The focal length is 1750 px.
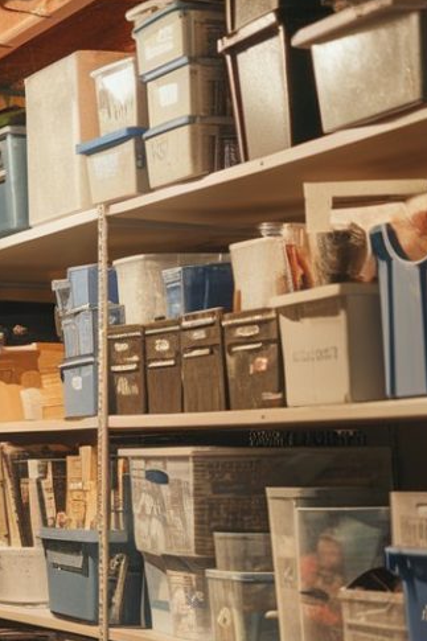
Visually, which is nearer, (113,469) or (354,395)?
(354,395)

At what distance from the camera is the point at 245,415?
3.99 meters

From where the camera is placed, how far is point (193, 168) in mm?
4248

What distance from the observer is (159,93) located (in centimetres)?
440

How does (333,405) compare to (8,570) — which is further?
(8,570)

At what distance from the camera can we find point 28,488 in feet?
17.8

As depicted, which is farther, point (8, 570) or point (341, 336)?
point (8, 570)

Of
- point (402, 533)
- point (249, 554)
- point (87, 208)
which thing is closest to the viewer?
point (402, 533)

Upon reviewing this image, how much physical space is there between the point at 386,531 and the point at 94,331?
1405 millimetres

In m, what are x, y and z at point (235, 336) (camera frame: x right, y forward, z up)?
(0.05, 4.08, -0.04)

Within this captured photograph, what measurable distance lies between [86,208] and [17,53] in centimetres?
93

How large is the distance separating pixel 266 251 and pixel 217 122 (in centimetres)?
39

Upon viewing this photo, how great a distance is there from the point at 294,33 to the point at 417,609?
50.5 inches

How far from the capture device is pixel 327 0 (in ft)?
12.3

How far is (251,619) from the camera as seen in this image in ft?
13.3

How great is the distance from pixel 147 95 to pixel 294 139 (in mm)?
782

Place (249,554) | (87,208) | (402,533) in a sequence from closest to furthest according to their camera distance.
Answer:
(402,533)
(249,554)
(87,208)

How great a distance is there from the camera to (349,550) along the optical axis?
12.2 feet

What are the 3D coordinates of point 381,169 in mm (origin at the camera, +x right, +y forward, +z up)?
(377, 4002, 336)

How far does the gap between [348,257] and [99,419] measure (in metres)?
1.26

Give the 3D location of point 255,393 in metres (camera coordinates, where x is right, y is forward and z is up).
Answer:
(0.10, 4.00, -0.17)

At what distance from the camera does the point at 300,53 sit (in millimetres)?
3849

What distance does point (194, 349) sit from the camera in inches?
168
